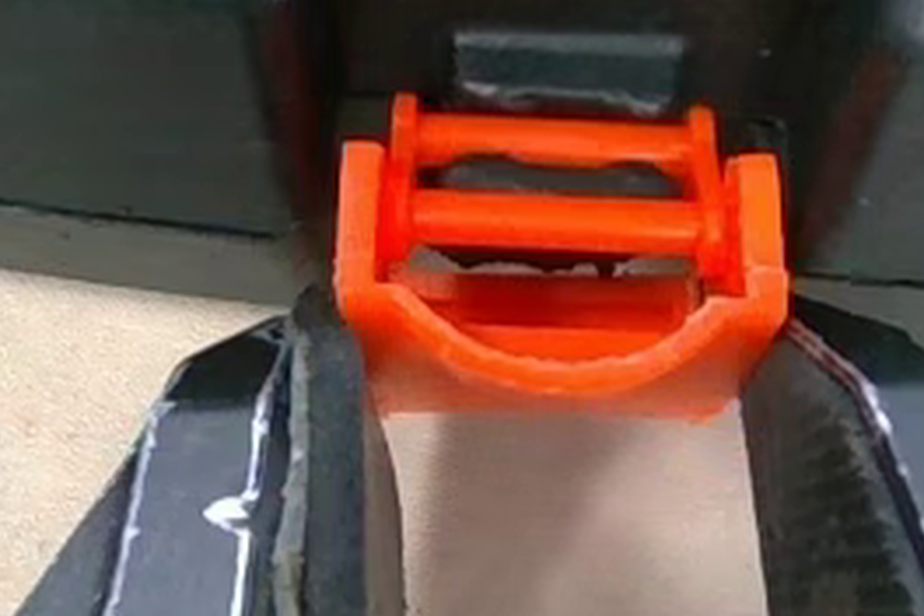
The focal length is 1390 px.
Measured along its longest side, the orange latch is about three centimetres.
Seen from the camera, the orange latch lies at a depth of nine centimetres.
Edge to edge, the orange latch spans two centimetres.
